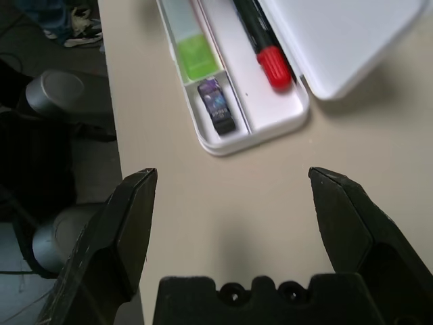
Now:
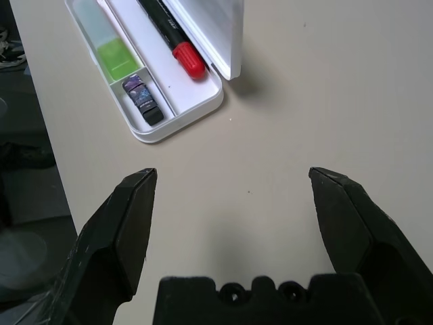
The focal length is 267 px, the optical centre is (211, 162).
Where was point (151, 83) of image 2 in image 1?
[227, 88]
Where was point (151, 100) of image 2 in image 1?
[225, 109]
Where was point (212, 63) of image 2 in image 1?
[301, 75]
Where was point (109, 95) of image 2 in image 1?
[182, 96]
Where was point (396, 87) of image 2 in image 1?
out of view
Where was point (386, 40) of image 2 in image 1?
out of view
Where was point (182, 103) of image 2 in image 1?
[258, 116]
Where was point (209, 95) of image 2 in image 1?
[291, 112]
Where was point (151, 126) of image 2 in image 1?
[221, 138]
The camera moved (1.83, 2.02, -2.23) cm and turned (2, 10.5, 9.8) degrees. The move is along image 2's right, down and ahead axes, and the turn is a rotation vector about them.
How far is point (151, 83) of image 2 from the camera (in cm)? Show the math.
Same point in image 1: (227, 88)
Lens distortion: small
With the camera's turn undone = (227, 88) rotated by (-2, -10.5, -9.8) degrees = (166, 100)
Shift in y = 100 - 83 = 17 px
Pixels from centre = 100 - 162 = -62 px
Depth = (focal length × move down - pixels from centre × move ahead) / shift = (267 × 2.02 - (-62) × (-2.23)) / 17 = (539.34 - 138.26) / 17 = 401.08 / 17 = 23.6 cm
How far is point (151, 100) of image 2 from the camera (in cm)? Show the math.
Same point in image 1: (225, 109)
Lens distortion: small
With the camera's turn undone = (225, 109) rotated by (-2, -10.5, -9.8) degrees = (168, 121)
Shift in y = 121 - 100 = 21 px
Pixels from centre = 121 - 162 = -41 px
Depth = (focal length × move down - pixels from centre × move ahead) / shift = (267 × 2.02 - (-41) × (-2.23)) / 21 = (539.34 - 91.43) / 21 = 447.91 / 21 = 21.3 cm
